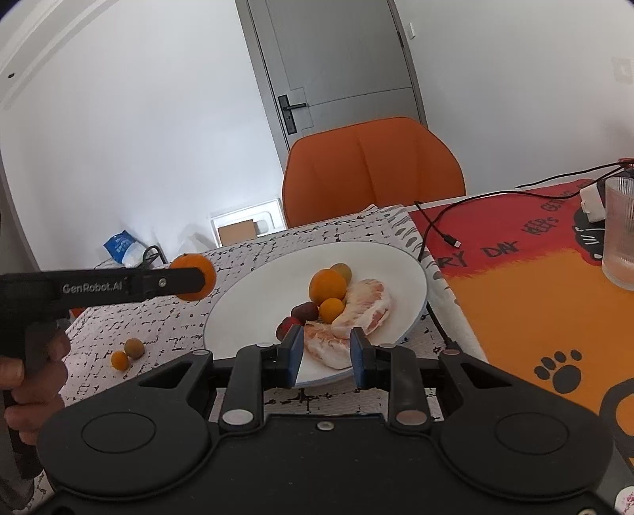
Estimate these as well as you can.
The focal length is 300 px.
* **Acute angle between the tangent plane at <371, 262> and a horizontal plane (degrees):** 36
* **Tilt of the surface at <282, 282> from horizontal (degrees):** 37
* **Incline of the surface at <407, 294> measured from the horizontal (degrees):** 38
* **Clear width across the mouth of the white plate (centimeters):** 18.7
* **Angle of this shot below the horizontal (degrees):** 26
